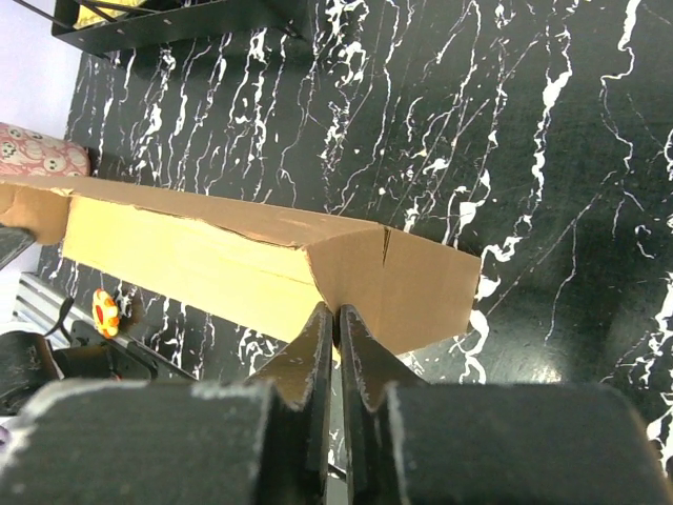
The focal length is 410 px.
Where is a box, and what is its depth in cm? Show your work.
Pixel: (113, 234)
Opposite edges: (34, 233), (471, 304)
Span in pixels = sqrt((471 - 34)^2 + (304 - 233)^2) = 443 px
True span: about 31.8 cm
Distance from the camera = focal length * true span / span in pixels = 410 * 31.8 / 443 = 29.4 cm
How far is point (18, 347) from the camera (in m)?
0.46
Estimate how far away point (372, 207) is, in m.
0.38
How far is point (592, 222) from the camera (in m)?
0.29
